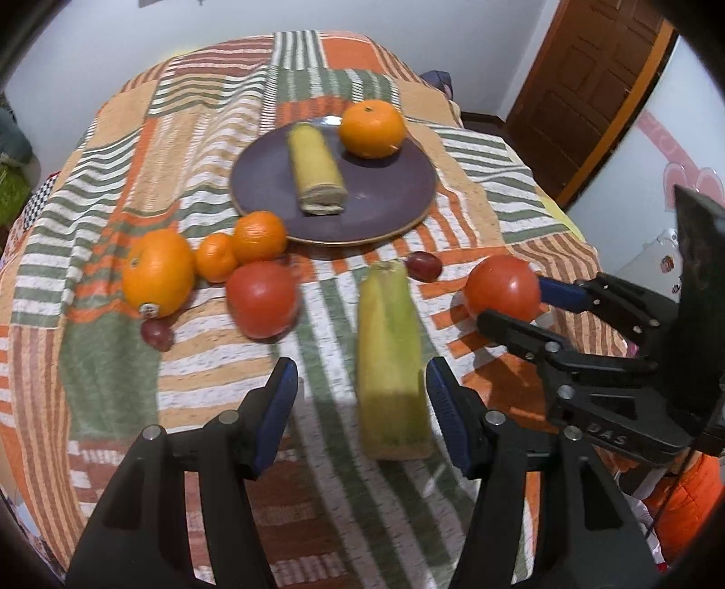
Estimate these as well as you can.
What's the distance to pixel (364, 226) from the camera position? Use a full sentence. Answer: The distance between the lens and pixel (364, 226) is 213 mm.
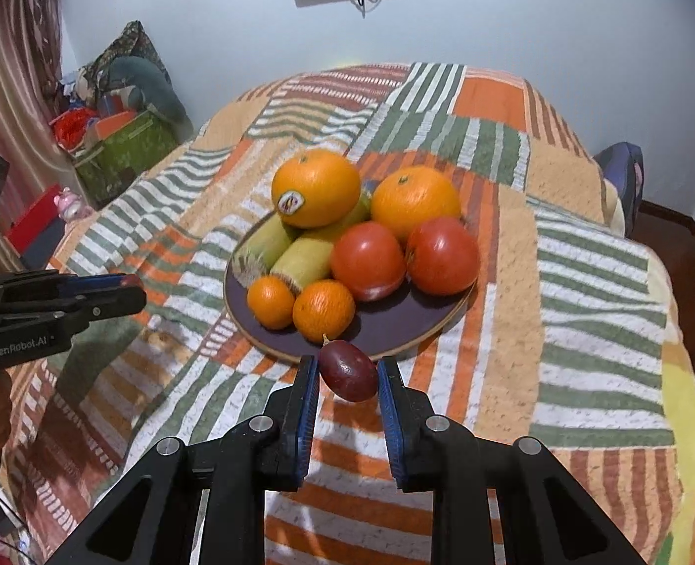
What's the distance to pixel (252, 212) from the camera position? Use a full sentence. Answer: The distance between the lens and pixel (252, 212) is 292 mm.
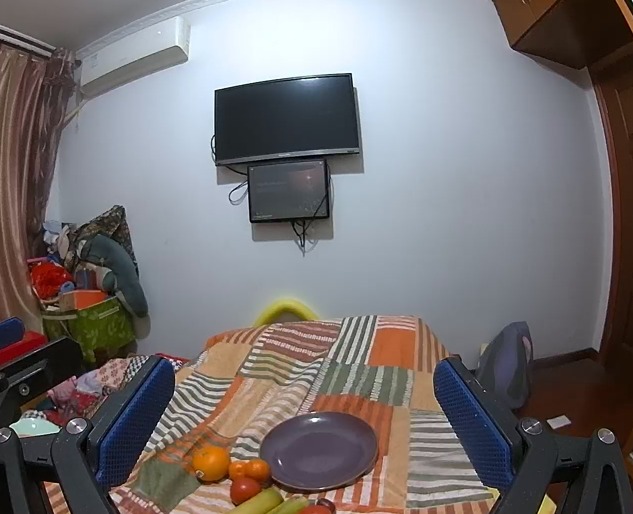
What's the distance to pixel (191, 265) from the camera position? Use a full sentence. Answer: The distance between the lens and pixel (191, 265) is 1627 mm.
